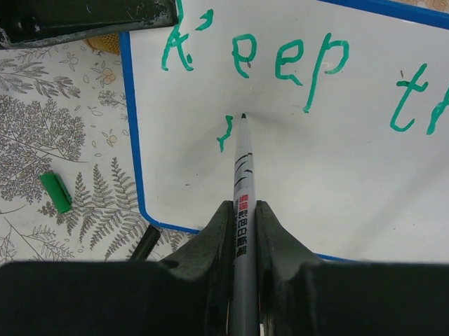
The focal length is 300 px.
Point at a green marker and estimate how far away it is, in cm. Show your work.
Pixel: (50, 178)
Opposite edges: (47, 173), (67, 211)
Size in the image = sqrt((67 - 47)^2 + (211 - 173)^2) = 43 px
Physical size: about 4.2 cm
Depth = focal length * physical size / size in the image = 300 * 4.2 / 43 = 29.3 cm
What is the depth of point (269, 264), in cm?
7.5
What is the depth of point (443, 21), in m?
0.14
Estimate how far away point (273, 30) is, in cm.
15.5
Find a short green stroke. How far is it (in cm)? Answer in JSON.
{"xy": [222, 139], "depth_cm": 20.5}
